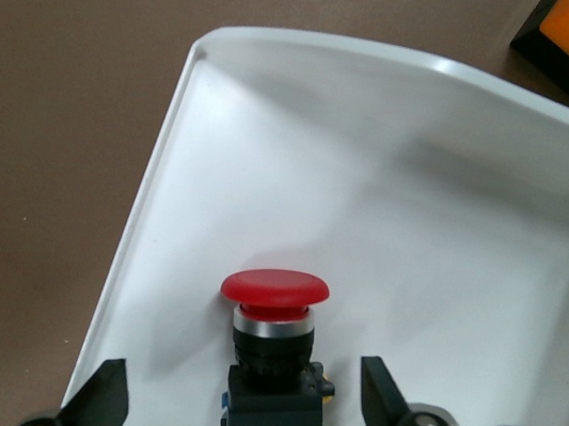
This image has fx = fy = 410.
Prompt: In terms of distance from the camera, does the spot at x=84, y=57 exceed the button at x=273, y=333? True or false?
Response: True

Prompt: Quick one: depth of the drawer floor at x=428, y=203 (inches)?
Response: 7.1 inches

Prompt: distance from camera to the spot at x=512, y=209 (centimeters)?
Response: 18.8 centimeters

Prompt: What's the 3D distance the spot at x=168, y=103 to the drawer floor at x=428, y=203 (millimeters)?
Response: 212 millimeters

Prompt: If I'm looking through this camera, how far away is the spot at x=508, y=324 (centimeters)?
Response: 19.5 centimeters

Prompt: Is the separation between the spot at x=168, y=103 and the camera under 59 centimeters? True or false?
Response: True

